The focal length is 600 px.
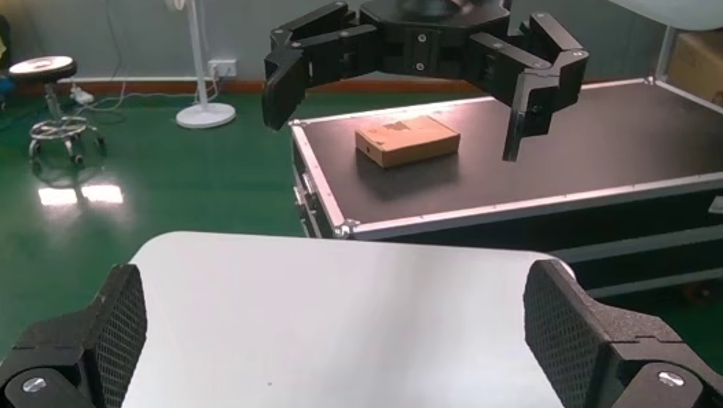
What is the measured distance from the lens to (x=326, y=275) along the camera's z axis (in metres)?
0.79

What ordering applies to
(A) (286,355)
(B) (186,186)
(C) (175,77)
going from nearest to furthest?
(A) (286,355) < (B) (186,186) < (C) (175,77)

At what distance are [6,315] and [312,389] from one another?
5.722 ft

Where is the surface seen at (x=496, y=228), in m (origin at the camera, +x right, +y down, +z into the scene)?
(0.319, 0.063, 1.477)

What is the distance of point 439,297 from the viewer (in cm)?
76.1

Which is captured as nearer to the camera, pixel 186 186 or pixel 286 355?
pixel 286 355

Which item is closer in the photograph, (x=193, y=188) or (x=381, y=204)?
(x=381, y=204)

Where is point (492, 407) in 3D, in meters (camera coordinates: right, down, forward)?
(0.132, 0.208, 0.613)

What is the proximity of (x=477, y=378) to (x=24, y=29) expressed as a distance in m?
3.89

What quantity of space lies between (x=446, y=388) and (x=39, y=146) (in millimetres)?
3066

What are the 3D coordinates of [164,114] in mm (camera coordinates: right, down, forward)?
(-1174, -529, 3491)

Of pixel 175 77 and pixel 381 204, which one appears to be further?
pixel 175 77

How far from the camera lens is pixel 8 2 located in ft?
11.47

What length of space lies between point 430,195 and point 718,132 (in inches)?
38.56

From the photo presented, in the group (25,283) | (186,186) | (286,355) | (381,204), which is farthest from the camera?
(186,186)

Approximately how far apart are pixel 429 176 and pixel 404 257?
0.79 metres

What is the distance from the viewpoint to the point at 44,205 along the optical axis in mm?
2534

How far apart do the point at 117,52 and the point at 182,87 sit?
0.44 m

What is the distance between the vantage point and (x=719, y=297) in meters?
2.03

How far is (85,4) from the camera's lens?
137.95 inches

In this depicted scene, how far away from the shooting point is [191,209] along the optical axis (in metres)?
2.57

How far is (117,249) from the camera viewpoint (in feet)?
7.45

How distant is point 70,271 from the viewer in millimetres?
2132
